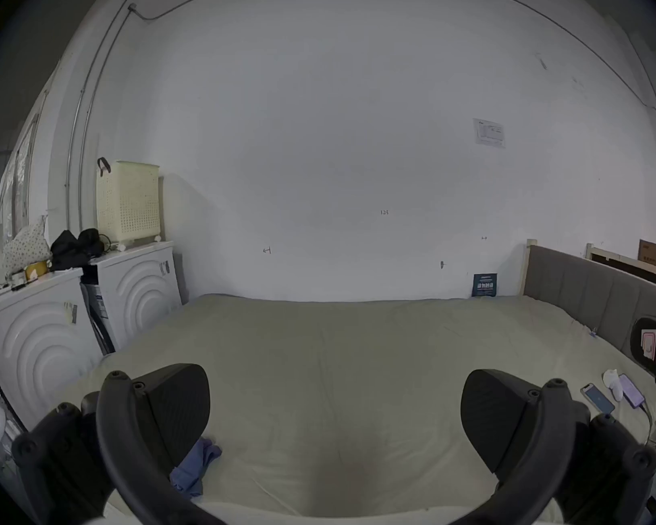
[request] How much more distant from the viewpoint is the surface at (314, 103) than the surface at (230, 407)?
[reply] About 0.578 m
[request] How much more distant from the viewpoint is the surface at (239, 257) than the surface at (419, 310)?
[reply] About 0.247 m
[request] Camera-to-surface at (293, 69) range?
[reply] About 1.000 m
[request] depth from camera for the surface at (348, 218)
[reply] About 1.170 m
